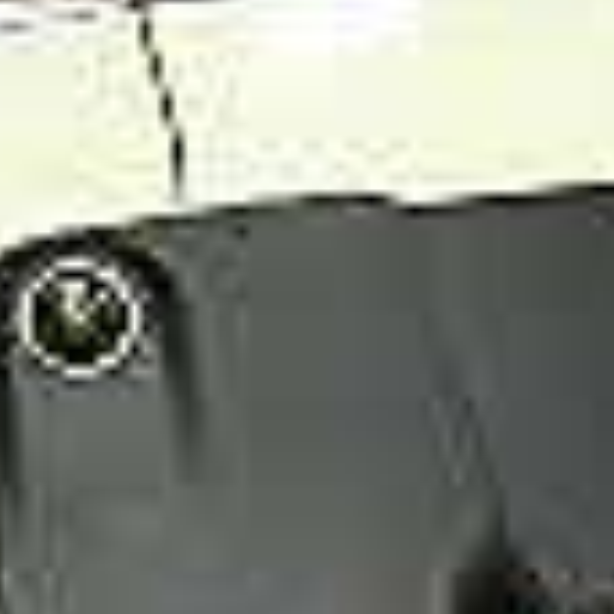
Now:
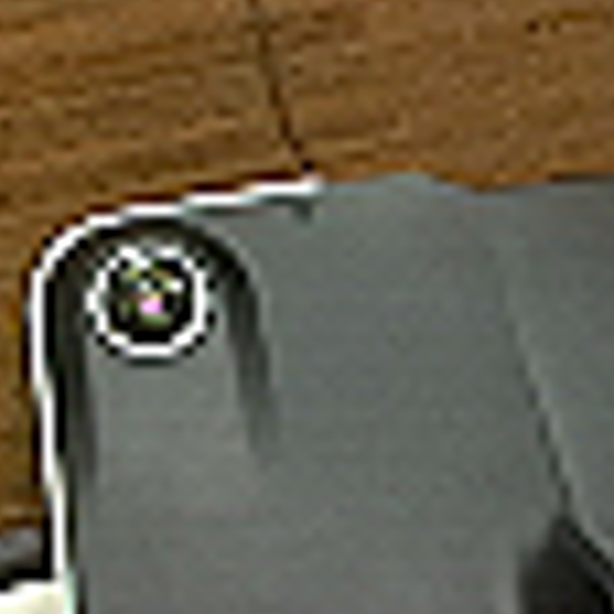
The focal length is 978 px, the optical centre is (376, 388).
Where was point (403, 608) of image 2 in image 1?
out of view
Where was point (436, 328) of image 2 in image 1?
[372, 346]
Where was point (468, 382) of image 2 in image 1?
[404, 401]
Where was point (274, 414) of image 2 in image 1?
[206, 433]
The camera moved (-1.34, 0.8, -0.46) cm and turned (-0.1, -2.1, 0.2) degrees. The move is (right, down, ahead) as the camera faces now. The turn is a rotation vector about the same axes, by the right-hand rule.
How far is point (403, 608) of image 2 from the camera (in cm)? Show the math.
Same point in image 1: out of view, so can't triangulate
Depth by eye ≈ 42.4 cm
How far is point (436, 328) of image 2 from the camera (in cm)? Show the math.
Same point in image 1: (372, 346)
Lens distortion: small
With the camera's turn undone = (372, 346) rotated by (0.1, 2.1, -0.2) degrees = (408, 344)
Parallax in x = 408 - 436 = -28 px
Pixels from centre = 408 - 376 = 32 px
Depth = (focal length * move right - pixels from centre * move ahead) / parallax = (978 * (-1.34) - 32 * (-0.46)) / (-28) = (-1310.52 - (-14.72)) / (-28) = -1295.8 / (-28) = 46.3 cm
